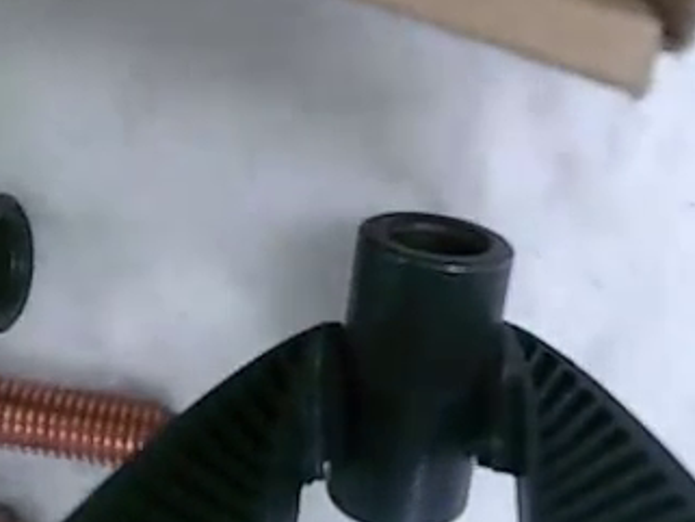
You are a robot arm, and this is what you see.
**What's the z-distance of the point at column 115, row 338 from the camera (centimeters)? No need to be exact.**
14

**How far away from the viewer does the point at column 169, row 486 sit (centimeters)? No need to be exact.**
10

**how far away is the point at column 693, row 148 from the point at column 347, row 230
(Unit: centimeters) No need to be exact.**
5

**In three-dimensional space, how far apart are the point at column 169, row 486 and the point at column 79, row 403 (centimeters)? No need to be exact.**
4

**how far the point at column 115, row 338 from the point at column 187, row 336
(Unit: centimeters) No need to be exact.**
1

**Give the depth of the point at column 79, row 403 relative to the camera. (Unit: centimeters) No need to be exact.**
14

**Give me the depth of the point at column 347, row 230. (Unit: centimeters) No need to be exact.**
13

